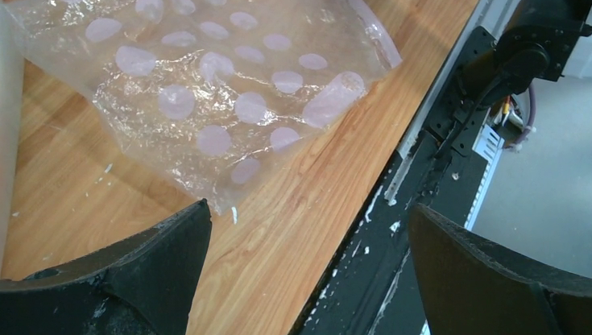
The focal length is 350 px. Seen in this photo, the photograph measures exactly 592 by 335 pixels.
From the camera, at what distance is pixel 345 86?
39.3 cm

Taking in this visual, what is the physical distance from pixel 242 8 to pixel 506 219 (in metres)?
0.406

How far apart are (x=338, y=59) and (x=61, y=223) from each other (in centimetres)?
31.1

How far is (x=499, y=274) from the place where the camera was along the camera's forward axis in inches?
2.99

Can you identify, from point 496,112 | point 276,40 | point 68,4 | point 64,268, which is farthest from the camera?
point 496,112

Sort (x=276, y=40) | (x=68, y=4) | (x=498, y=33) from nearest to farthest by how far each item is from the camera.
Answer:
1. (x=68, y=4)
2. (x=276, y=40)
3. (x=498, y=33)

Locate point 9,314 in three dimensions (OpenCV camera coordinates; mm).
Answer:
(-41, 21, 51)

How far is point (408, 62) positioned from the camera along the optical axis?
43.3cm

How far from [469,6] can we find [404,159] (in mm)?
277

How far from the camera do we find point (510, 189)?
0.442 metres

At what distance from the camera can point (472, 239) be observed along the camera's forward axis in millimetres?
100

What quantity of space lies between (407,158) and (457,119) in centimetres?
9.1

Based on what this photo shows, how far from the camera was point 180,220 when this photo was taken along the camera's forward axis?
11.7 centimetres

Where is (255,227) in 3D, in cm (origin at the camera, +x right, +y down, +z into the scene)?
(-3.7, 5.6, 32.7)

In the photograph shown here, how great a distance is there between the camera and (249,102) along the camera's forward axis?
1.152 feet

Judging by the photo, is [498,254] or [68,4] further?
[68,4]

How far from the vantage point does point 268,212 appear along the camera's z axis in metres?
0.334

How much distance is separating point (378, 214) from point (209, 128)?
0.647 ft

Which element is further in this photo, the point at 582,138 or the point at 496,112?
the point at 582,138

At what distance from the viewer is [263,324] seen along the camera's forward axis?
0.311 meters

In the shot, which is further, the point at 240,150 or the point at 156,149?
the point at 240,150

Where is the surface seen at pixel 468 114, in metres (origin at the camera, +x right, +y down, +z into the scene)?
(0.222, -0.068, 0.436)

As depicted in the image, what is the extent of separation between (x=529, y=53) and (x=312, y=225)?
0.276 m
